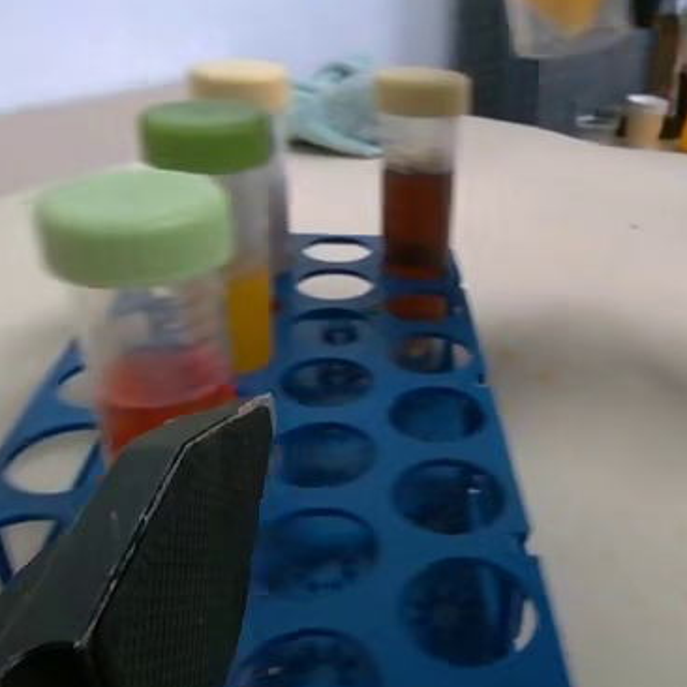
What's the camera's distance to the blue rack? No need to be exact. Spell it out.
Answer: One hundred thirty-three millimetres
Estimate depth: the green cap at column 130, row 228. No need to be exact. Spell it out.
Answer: One hundred twenty-four millimetres
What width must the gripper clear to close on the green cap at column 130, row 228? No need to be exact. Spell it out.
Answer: Thirty-two millimetres
